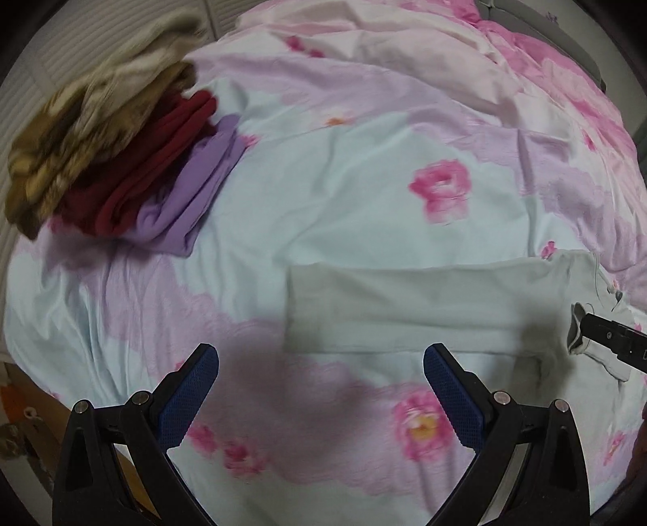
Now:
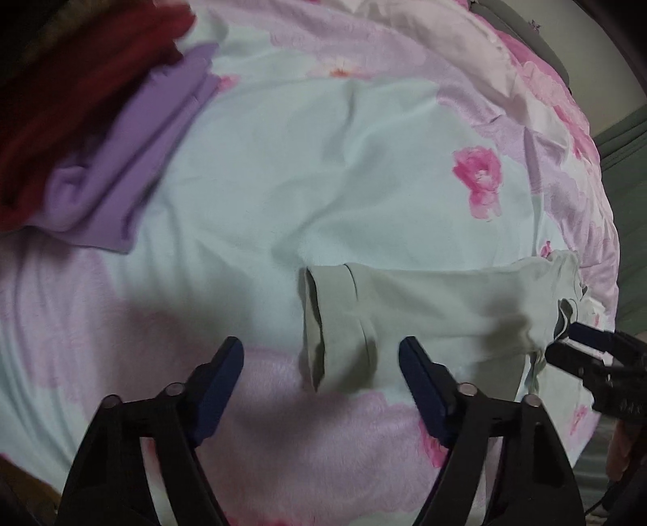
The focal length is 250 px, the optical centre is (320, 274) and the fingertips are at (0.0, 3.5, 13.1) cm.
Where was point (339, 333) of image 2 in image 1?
[305, 310]
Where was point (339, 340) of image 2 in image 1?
[305, 314]
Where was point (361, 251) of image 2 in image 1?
[330, 255]
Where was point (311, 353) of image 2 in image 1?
[288, 322]
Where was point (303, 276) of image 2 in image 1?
[288, 273]
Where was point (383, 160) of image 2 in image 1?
[353, 188]
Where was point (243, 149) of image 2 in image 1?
[259, 191]
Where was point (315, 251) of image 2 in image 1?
[299, 256]
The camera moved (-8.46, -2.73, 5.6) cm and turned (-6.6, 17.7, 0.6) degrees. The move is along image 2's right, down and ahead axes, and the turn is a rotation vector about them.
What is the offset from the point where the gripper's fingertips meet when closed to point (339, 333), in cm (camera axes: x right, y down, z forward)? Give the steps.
Match in image 1: (305, 310)
Lens distortion: small
With the camera's turn undone = (305, 310) rotated by (6.6, -17.7, -0.6) degrees = (224, 283)
Parallax in x = 224 - 339 = -115 px
Pixels from centre = 224 - 320 = -96 px
Depth = (focal length * move right - pixels from centre * move ahead) / parallax = (250 * (-8.46) - (-96) * 5.6) / (-115) = (-2115 - (-537.6)) / (-115) = -1577.4 / (-115) = 13.7 cm
Right of the camera = (x - centre x) * depth / focal length = (339 - 320) * 13.7 / 250 = 1.0 cm
Down from the camera = (y - centre y) * depth / focal length = (333 - 274) * 13.7 / 250 = 3.2 cm
From the fingertips = (right, down, depth) - fingertips = (1.0, 3.2, 13.7) - (0.0, 3.5, 13.1) = (1.0, -0.3, 0.6) cm
Is that point where the fingertips would close? maybe
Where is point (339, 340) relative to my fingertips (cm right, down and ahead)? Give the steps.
Match in image 1: (305, 314)
Lens distortion: small
With the camera's turn undone = (305, 314) rotated by (6.6, -17.7, -0.6) degrees = (224, 287)
Parallax in x = 224 - 339 = -115 px
Pixels from centre = 224 - 320 = -96 px
Depth = (focal length * move right - pixels from centre * move ahead) / parallax = (250 * (-8.46) - (-96) * 5.6) / (-115) = (-2115 - (-537.6)) / (-115) = -1577.4 / (-115) = 13.7 cm
Right of the camera = (x - centre x) * depth / focal length = (339 - 320) * 13.7 / 250 = 1.0 cm
Down from the camera = (y - centre y) * depth / focal length = (340 - 274) * 13.7 / 250 = 3.6 cm
From the fingertips = (right, down, depth) - fingertips = (1.0, 3.6, 13.7) - (0.0, 3.5, 13.1) = (1.0, 0.1, 0.6) cm
Is that point where the fingertips would close? maybe
